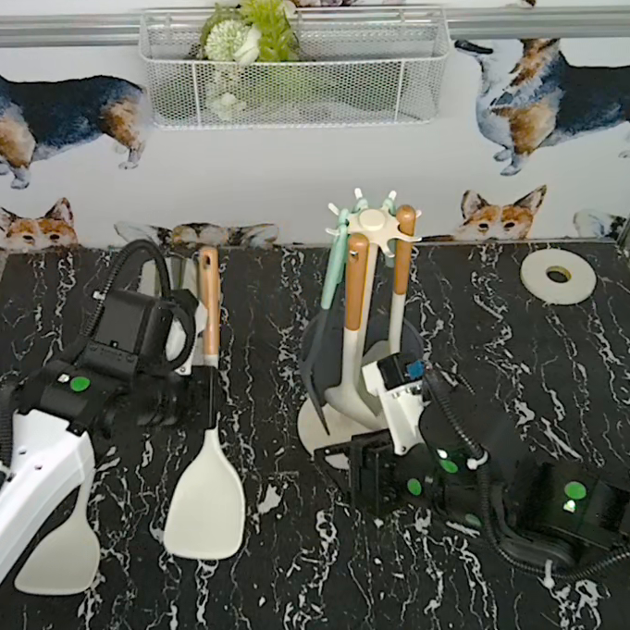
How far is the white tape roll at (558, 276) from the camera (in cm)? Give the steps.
Endpoints: (520, 276), (595, 276)
Real size ≈ 12.7 cm
Size in pixels = 595 − 520 = 75 px
Focal length ≈ 690 px
Distance = focal length × real size / size in pixels = 690 × 12.7 / 75 = 116.8 cm
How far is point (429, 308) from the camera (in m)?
1.16
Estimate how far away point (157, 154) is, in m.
1.13
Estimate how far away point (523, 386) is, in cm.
105.0
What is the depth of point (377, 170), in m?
1.16
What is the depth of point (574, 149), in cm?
112.9
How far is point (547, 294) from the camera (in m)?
1.17
